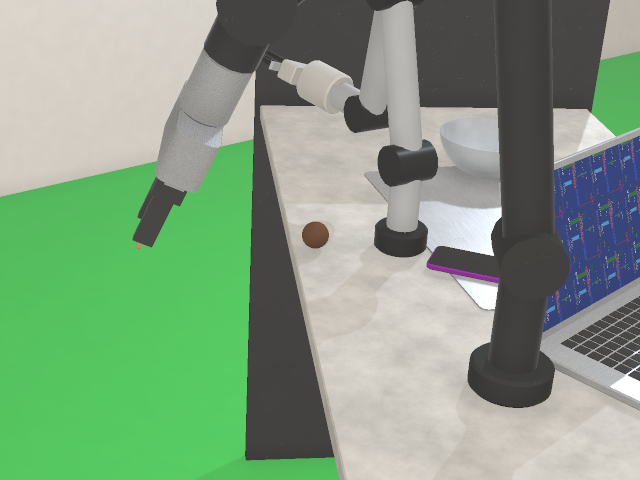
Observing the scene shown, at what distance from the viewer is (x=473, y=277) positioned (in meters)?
1.505

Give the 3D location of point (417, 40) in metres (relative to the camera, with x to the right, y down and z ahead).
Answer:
(0.195, -0.400, 2.140)

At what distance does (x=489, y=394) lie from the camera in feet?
4.014

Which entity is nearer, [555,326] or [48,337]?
[555,326]

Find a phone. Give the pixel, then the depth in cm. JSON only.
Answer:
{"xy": [464, 263], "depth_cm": 153.0}

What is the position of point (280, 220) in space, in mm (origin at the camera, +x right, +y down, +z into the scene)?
(-84, -42, 2275)

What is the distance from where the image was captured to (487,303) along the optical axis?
4.730ft

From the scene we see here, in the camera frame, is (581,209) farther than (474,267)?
No

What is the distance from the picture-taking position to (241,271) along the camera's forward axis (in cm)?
341.4

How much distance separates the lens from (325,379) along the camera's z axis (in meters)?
1.257

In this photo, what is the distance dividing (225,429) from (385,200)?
1094 millimetres

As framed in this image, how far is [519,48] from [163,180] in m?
0.380

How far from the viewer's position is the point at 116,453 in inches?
99.73

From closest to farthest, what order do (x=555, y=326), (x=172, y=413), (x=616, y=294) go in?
(x=555, y=326) < (x=616, y=294) < (x=172, y=413)

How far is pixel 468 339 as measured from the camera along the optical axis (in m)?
1.358

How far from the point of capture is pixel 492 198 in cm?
177.4

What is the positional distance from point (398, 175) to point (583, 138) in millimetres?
709

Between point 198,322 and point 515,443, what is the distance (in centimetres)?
202.8
